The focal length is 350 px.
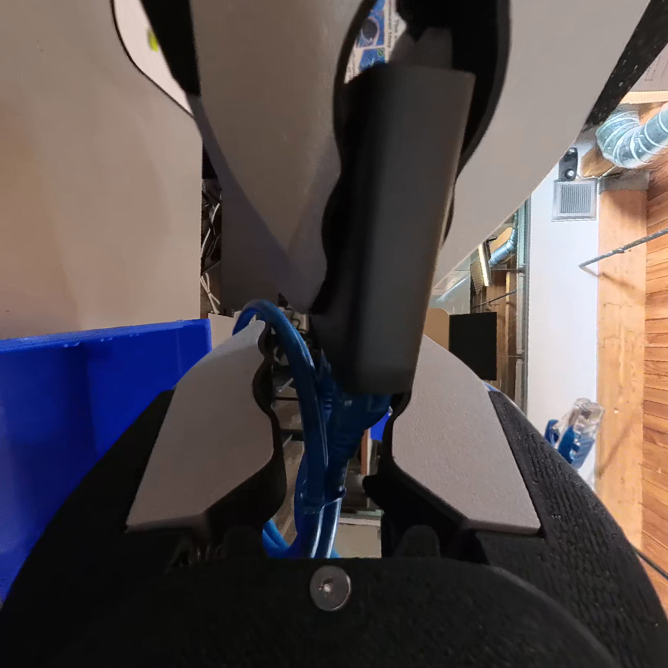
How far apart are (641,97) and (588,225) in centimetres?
136.7

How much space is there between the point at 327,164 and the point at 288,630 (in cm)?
7.2

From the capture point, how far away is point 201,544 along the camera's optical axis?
0.203ft

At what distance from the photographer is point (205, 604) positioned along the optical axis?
47 millimetres

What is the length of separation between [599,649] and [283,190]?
8.5 centimetres

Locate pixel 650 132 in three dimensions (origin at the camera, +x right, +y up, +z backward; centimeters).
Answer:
(206.7, 130.8, -232.8)

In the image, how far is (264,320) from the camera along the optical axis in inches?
4.76

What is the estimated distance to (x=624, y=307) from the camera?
11.231 feet

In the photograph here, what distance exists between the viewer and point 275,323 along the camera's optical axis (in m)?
0.12

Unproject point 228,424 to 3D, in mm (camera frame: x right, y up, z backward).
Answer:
(-25, -22, -81)

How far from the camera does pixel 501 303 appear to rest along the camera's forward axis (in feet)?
13.59

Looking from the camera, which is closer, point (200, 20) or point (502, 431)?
point (200, 20)

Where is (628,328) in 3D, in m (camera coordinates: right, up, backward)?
(2.879, 0.046, -3.411)

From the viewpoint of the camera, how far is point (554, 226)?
11.896 feet

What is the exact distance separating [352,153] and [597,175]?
4.54 metres

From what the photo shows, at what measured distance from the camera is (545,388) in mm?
3599

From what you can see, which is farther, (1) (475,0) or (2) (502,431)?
(2) (502,431)

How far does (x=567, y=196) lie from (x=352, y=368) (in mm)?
4457

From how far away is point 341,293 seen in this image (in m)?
0.07

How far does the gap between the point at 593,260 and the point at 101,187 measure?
13.368 feet
